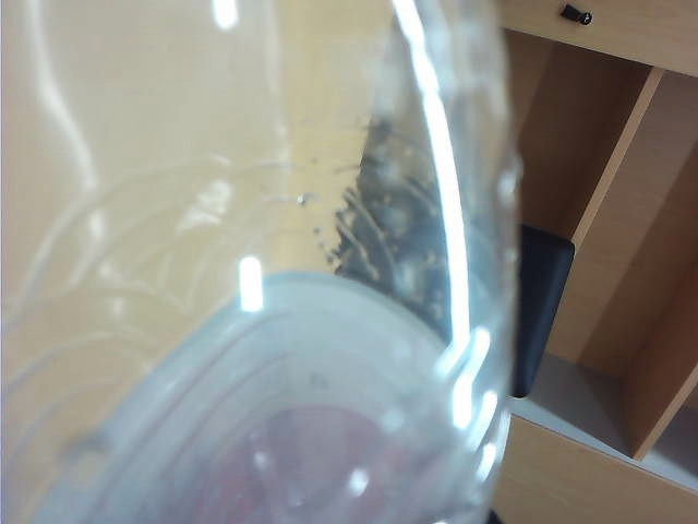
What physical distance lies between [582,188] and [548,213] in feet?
0.783

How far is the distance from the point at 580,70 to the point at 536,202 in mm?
397

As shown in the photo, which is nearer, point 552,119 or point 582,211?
point 582,211

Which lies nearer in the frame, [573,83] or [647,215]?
[573,83]

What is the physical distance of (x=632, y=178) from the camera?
61.00 inches

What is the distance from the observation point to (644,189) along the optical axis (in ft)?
5.094

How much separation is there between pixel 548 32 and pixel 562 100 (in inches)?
15.53

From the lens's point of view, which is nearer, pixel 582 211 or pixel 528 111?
pixel 582 211

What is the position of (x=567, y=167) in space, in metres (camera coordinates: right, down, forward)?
(0.642, -0.281, 1.506)

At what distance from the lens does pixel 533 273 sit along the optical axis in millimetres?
1229

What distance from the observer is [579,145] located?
1.472 metres

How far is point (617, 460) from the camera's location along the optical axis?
5.553 feet

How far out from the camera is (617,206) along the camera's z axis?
160.1cm

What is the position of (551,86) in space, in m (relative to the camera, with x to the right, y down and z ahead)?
(0.568, -0.502, 1.443)

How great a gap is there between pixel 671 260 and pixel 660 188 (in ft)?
0.827

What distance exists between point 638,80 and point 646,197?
1.698 ft

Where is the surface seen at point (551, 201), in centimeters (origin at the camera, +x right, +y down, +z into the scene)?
(61.5, -18.5, 156.1)

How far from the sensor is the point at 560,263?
1.202 metres

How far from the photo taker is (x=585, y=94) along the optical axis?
1.417 metres

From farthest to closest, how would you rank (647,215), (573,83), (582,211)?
(647,215) → (573,83) → (582,211)

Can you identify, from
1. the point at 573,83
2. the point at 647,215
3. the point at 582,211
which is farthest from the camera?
the point at 647,215

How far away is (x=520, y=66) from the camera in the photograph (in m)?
1.451

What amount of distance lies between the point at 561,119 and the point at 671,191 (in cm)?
42.3
